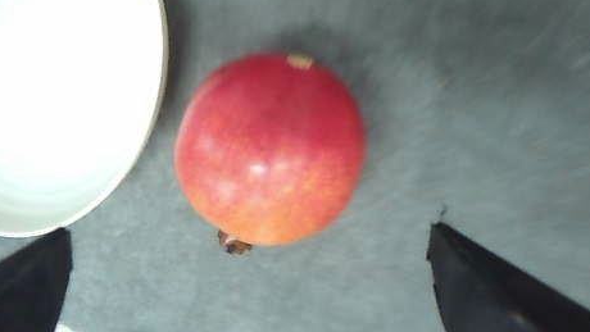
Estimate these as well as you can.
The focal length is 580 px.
distance from the white plate at pixel (27, 27) to the pomegranate at pixel (269, 151) is roughly 21.0 centimeters
The pomegranate measures 7.6 centimeters across.
Of the white plate and the pomegranate, the one nearer the lens is the pomegranate.
